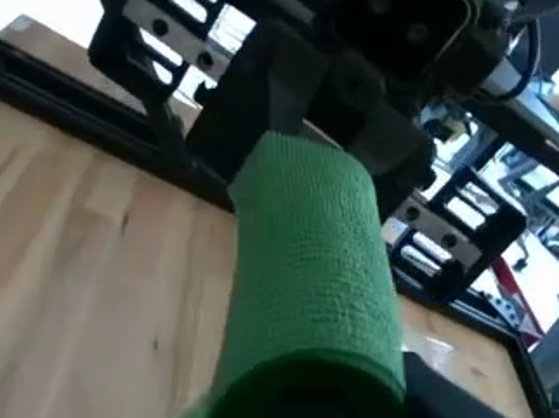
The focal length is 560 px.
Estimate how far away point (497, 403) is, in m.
0.665
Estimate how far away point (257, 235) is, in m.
0.115
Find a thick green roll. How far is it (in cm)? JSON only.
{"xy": [315, 325], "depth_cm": 8.7}
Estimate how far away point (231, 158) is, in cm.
17.8
